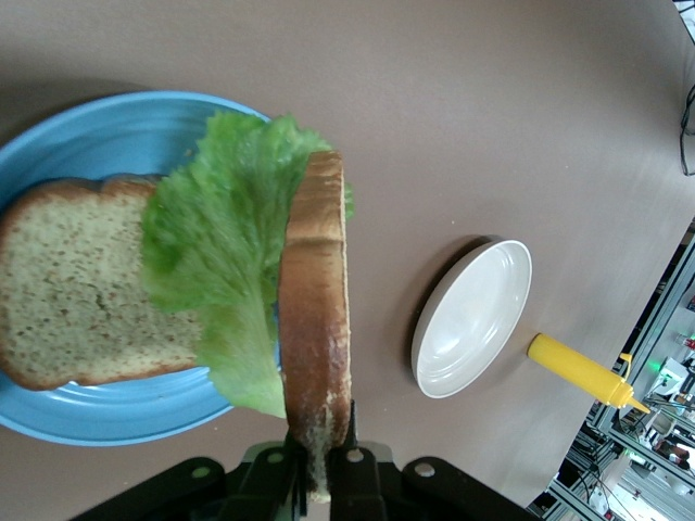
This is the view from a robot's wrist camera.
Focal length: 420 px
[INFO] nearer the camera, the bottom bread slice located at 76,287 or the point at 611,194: The bottom bread slice located at 76,287.
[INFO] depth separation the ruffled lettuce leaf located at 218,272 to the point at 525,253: 292 millimetres.
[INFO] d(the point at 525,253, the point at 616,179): 299 millimetres.
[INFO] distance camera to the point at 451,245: 428 millimetres.
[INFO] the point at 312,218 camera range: 124 millimetres.
